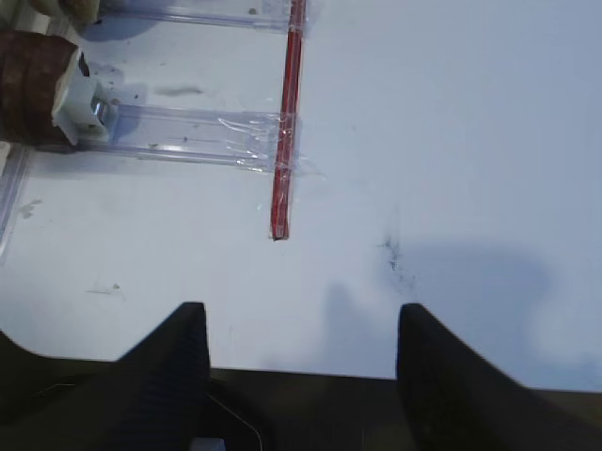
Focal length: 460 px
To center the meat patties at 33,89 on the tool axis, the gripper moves fourteen centimetres left and four centimetres up.
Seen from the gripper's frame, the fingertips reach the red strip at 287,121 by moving one centimetre left, two centimetres up and twenty-one centimetres forward.
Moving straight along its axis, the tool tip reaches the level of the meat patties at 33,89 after sixteen centimetres.
